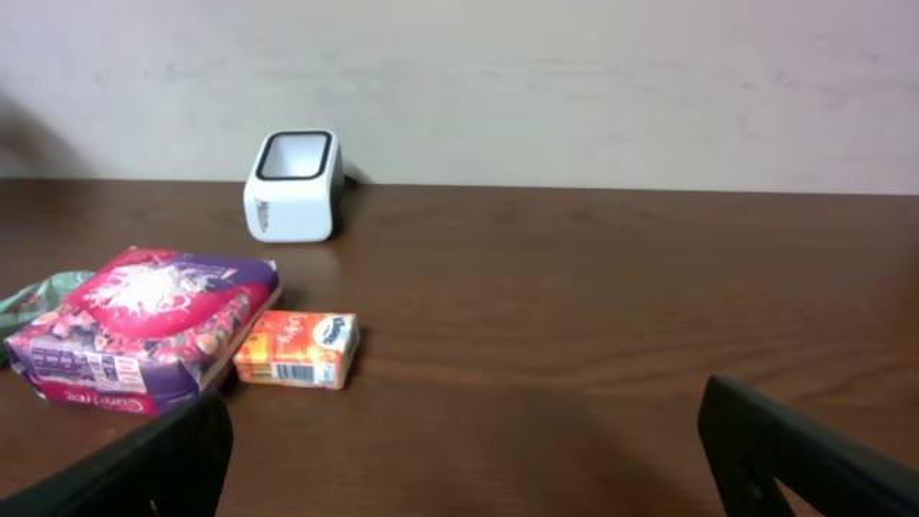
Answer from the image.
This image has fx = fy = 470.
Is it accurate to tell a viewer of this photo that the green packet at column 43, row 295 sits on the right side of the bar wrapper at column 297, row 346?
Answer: No.
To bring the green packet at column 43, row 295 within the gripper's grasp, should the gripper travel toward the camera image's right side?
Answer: No.
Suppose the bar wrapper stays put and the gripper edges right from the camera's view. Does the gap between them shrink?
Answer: No.
